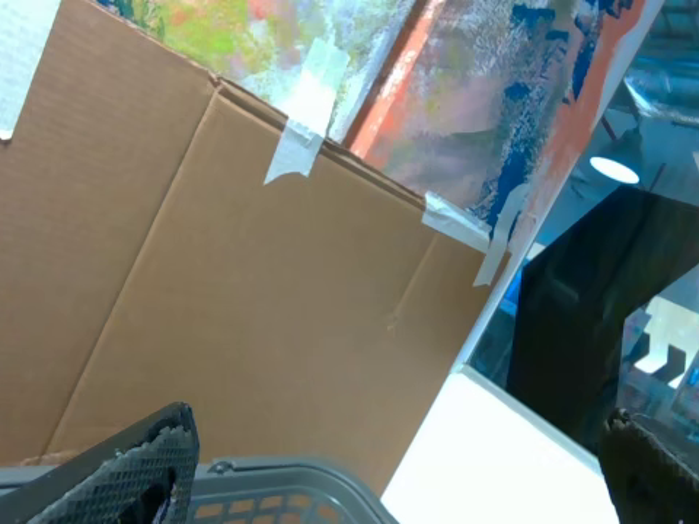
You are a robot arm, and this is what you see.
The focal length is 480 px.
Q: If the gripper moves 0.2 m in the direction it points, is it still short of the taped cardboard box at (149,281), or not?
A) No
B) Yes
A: B
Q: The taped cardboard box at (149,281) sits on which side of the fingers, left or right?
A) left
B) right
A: A
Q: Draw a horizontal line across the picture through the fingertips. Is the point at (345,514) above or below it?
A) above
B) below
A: B
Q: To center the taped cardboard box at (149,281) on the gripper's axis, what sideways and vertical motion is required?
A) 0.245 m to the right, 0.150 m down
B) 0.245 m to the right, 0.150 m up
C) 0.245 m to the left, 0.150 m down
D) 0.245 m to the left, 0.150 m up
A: C
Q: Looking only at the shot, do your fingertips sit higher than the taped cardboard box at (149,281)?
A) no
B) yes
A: A
